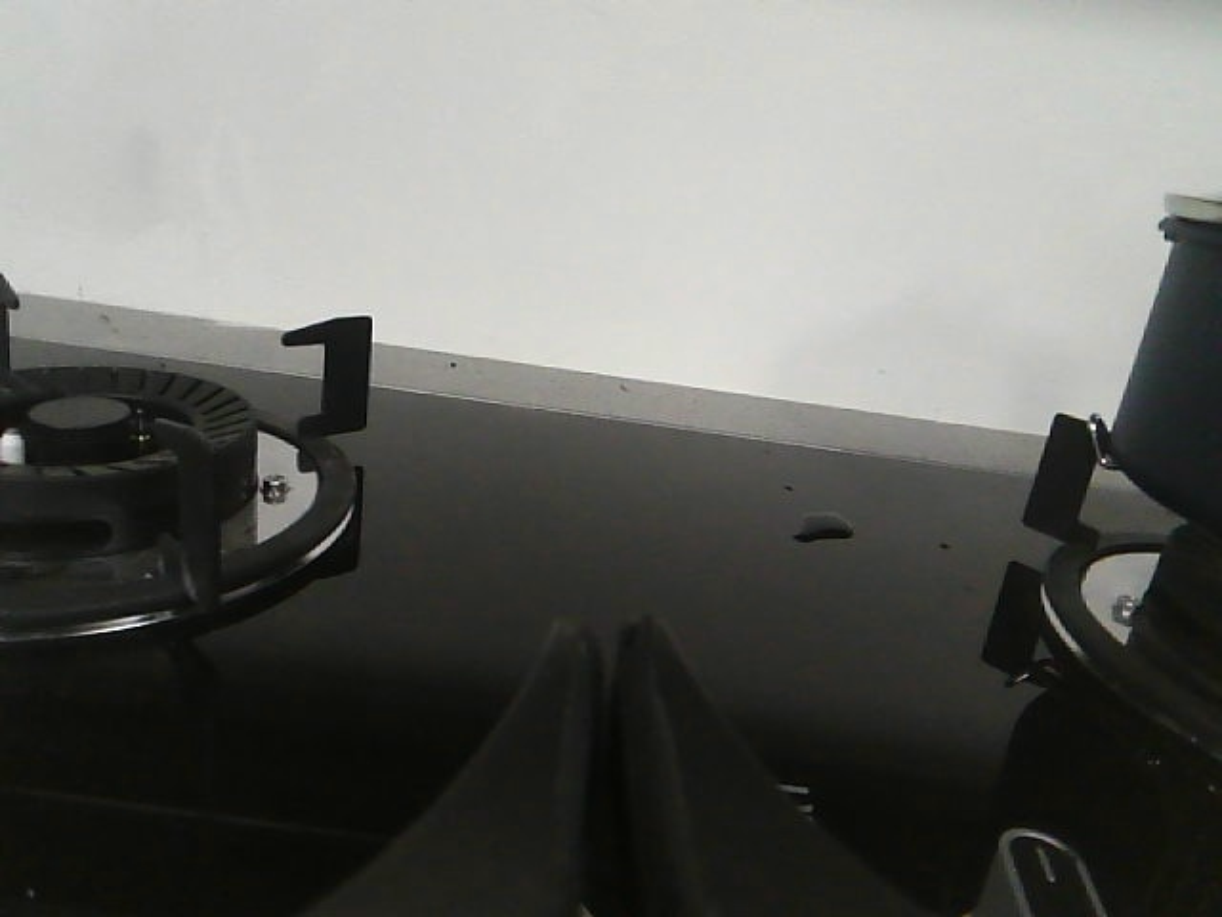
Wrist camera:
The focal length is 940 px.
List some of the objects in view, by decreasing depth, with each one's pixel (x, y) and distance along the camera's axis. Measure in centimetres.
black cooking pot: [1167, 432], 30.1 cm
black gas stove burner: [132, 499], 29.1 cm

